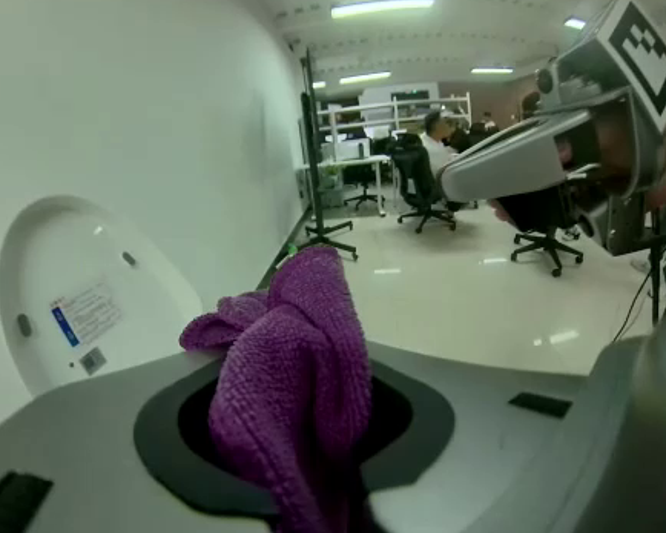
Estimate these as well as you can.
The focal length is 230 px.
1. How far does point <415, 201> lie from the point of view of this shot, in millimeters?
2316 mm
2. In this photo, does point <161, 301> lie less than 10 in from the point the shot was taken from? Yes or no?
no
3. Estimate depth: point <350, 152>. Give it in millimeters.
2967 mm
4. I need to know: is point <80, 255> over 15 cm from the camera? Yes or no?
yes
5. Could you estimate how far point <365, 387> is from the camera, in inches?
2.8 in
